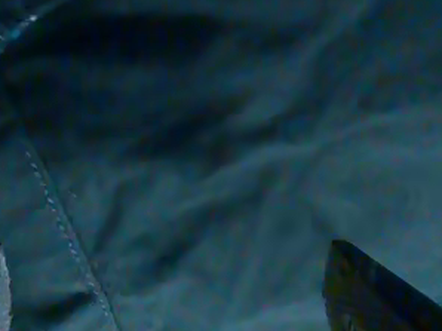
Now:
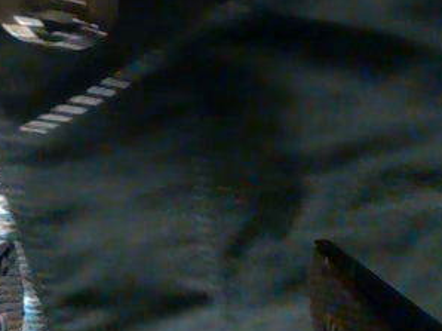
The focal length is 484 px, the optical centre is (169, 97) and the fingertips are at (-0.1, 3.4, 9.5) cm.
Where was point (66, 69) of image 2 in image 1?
out of view
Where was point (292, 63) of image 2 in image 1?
[108, 62]
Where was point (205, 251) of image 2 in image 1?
[74, 255]
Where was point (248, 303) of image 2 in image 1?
[131, 290]
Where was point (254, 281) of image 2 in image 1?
[129, 268]
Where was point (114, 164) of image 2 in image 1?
out of view
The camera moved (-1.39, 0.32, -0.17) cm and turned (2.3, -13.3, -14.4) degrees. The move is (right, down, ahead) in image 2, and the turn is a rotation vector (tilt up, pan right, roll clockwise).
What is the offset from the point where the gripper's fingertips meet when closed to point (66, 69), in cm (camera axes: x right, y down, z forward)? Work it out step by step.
Same point in image 1: out of view, so can't triangulate
Depth ≈ 8.8 cm
Right of the camera = (x − centre x) × depth ÷ focal length = (66 − 169) × 8.8 ÷ 484 = -1.9 cm
Down from the camera = (y − centre y) × depth ÷ focal length = (69 − 97) × 8.8 ÷ 484 = -0.5 cm
Offset = (right, down, depth) − fingertips = (-1.9, -0.5, 8.8) − (-0.1, 3.4, 9.5) = (-1.8, -3.9, -0.7) cm
Between the fingers? no
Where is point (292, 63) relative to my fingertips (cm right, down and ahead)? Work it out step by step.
Same point in image 1: (108, 62)
Lens distortion: small
Corrected for the turn = (108, 62) rotated by (-2.3, 13.3, 14.4) degrees = (228, 81)
Disparity in x = 228 − 292 = -64 px
Pixels from centre = 228 − 169 = 59 px
Depth = (focal length × move right − pixels from centre × move ahead) ÷ disparity = (484 × (-1.39) − 59 × (-0.17)) ÷ (-64) = (-672.76 − (-10.03)) ÷ (-64) = -662.73 ÷ (-64) = 10.4 cm
Right of the camera = (x − centre x) × depth ÷ focal length = (292 − 169) × 10.4 ÷ 484 = 2.6 cm
Down from the camera = (y − centre y) × depth ÷ focal length = (63 − 97) × 10.4 ÷ 484 = -0.7 cm
Offset = (right, down, depth) − fingertips = (2.6, -0.7, 10.4) − (-0.1, 3.4, 9.5) = (2.7, -4.1, 0.9) cm
Between the fingers? no
